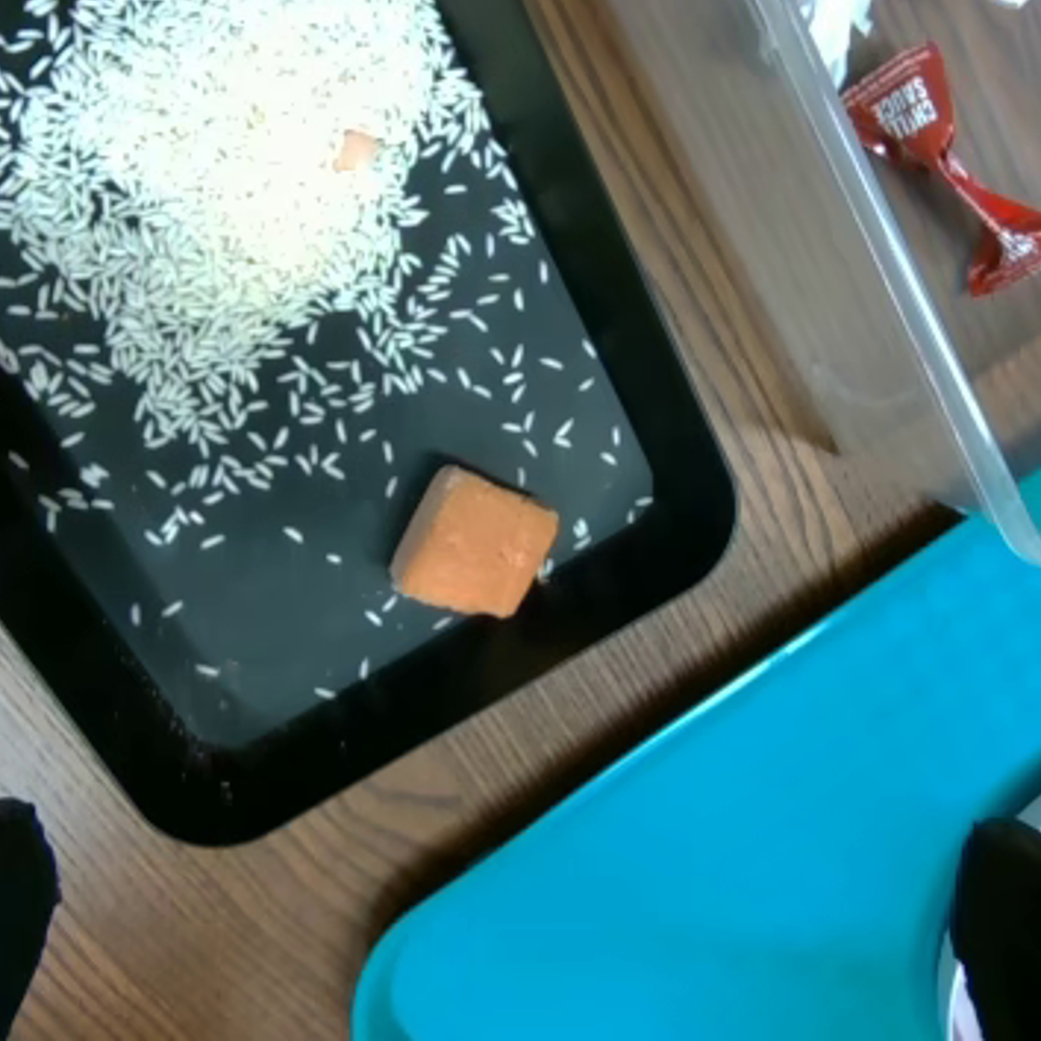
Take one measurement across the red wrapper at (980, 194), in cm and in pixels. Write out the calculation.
True size ≈ 8.0 cm
Endpoints: (887, 65), (1037, 273)
Apparent size = √((1037 - 887)² + (273 - 65)²) = 256 px
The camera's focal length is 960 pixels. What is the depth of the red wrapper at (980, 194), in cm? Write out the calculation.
Depth = focal length × true size / apparent size = 960 × 8.0 / 256 = 30.0 cm
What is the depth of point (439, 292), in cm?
27.8
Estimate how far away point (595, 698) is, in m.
0.32
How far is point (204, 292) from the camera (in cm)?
26.4
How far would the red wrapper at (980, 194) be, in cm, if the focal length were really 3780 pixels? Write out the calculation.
Depth = focal length × true size / apparent size = 3780 × 8.0 / 256 = 118.1 cm
